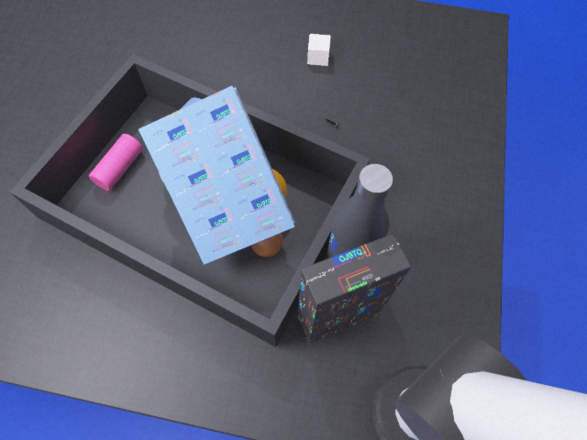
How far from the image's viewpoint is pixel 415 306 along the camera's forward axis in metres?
0.621

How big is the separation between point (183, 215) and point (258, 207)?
0.293 feet

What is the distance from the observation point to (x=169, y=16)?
835mm

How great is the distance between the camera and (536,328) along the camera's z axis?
1.281 m

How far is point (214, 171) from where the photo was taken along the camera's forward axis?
0.556 m

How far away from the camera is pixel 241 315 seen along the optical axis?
0.538 meters

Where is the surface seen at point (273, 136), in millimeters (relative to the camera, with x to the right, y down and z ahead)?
(-28, -118, 673)

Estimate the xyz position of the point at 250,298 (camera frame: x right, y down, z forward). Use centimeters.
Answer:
(-5.5, 10.1, 62.0)

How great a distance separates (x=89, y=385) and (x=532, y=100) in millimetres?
1585

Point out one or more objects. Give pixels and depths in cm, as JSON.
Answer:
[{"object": "book", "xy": [218, 175], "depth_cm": 55.6}, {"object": "bottle", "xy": [362, 212], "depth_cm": 46.8}, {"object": "cube", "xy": [318, 49], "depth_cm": 76.2}, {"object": "box", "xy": [349, 287], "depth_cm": 44.0}]

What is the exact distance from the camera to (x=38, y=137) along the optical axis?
28.59 inches

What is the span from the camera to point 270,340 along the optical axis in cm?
57.4

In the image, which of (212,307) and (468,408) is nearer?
(468,408)

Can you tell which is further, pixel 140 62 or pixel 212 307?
pixel 140 62

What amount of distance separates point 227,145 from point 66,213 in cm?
22.2

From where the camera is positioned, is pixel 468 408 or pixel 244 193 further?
pixel 244 193

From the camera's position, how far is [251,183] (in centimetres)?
55.6

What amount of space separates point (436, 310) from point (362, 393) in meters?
0.143
